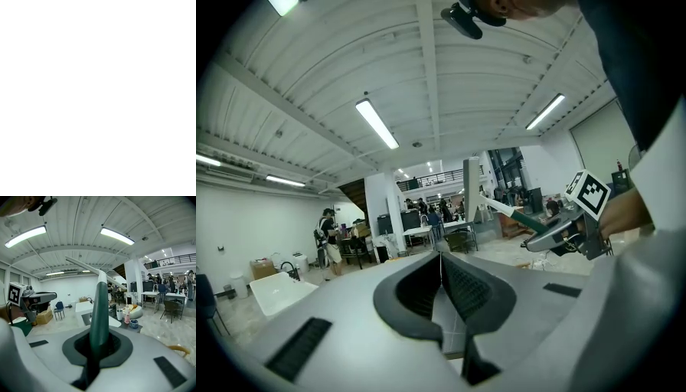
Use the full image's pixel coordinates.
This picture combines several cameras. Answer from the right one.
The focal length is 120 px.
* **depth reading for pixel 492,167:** 5.05 meters
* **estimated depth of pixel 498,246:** 2.59 meters
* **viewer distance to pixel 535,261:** 1.49 meters
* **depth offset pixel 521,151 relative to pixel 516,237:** 1.87 meters
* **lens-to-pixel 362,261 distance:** 2.96 meters
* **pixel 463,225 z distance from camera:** 2.80 meters
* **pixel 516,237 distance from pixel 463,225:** 1.53 meters
